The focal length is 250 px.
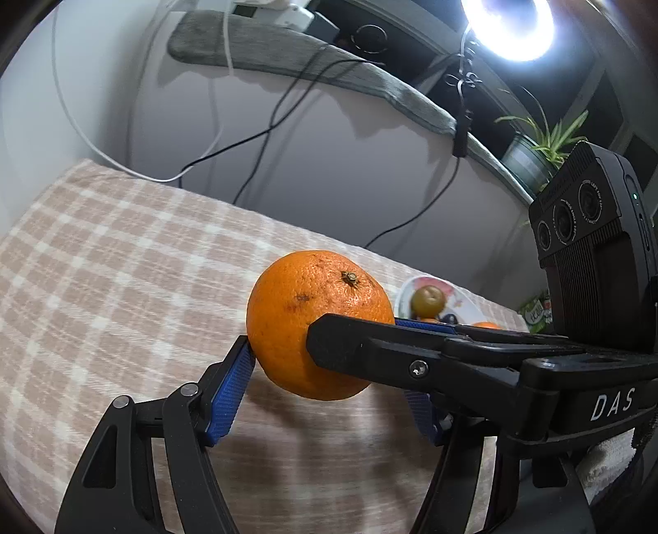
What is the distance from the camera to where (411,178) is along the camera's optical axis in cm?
38.4

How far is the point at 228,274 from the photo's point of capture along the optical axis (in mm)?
189

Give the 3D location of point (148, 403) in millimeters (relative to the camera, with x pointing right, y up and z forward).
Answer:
(-63, -47, 65)

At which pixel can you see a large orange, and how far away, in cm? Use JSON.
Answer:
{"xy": [295, 308], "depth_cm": 9.3}

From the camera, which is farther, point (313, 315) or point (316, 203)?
point (316, 203)

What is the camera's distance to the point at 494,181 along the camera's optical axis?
375mm

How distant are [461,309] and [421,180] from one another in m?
0.233

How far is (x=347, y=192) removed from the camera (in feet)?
1.321

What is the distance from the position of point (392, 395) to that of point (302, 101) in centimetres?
36.2

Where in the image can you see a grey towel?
[287, 54]

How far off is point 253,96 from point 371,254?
271 millimetres

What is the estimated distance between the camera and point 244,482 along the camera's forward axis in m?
0.101

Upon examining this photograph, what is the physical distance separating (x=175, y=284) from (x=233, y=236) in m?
0.072

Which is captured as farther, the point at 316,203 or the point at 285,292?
the point at 316,203

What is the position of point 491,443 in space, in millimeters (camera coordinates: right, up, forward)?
(186, -190, 188)

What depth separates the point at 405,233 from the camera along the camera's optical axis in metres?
0.474

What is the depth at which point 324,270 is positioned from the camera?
0.340 feet

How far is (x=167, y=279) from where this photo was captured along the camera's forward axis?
0.160 m

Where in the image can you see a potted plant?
[530, 148]

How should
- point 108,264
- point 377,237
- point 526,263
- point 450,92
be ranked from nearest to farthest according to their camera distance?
point 108,264
point 450,92
point 377,237
point 526,263

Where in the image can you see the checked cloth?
(103, 267)

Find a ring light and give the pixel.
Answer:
[505,24]
